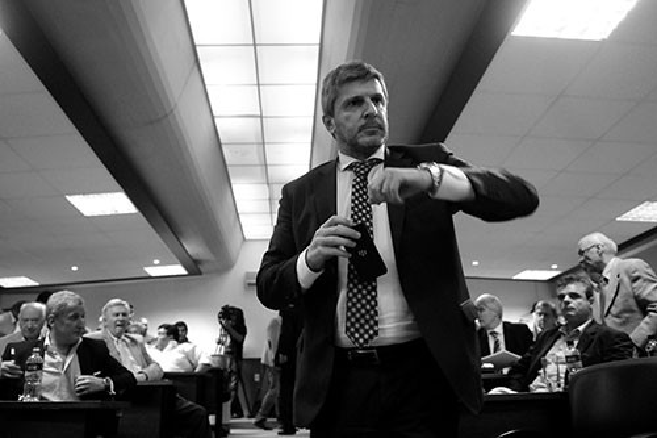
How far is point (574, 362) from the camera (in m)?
2.768
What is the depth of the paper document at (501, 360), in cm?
390.6
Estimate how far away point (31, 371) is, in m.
2.807
